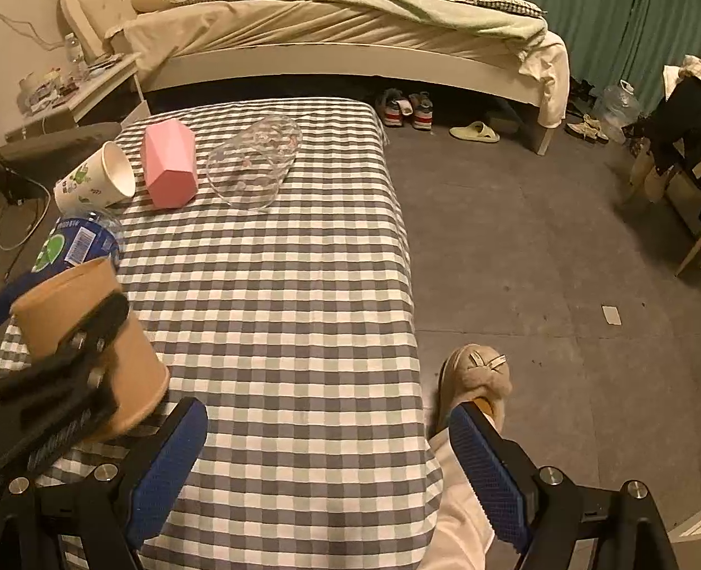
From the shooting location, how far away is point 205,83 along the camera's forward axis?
1352mm

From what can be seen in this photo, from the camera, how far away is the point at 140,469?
64 millimetres

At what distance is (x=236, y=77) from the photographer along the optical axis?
1.16 m

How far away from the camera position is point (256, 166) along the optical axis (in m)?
0.36

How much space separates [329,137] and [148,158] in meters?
0.21

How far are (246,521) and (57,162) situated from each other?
95.1 cm

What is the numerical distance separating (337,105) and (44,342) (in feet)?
1.54

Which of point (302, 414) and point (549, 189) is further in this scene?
point (549, 189)

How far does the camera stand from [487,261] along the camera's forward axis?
991mm

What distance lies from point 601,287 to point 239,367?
1.22 meters

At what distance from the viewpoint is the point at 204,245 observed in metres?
0.29

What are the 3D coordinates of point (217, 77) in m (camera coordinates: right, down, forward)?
(-0.527, -0.868, 1.150)

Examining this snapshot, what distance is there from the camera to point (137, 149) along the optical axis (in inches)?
15.30

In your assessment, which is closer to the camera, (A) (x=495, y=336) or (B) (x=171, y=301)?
(B) (x=171, y=301)

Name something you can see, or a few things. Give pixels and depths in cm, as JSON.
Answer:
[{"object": "checked grey-and-white tabletop", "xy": [285, 292], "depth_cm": 26.4}]

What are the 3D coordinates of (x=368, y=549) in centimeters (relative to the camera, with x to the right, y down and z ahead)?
(1.3, 15.7, 16.0)

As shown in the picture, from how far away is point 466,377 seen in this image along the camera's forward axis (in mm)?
671

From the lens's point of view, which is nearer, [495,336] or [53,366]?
[53,366]
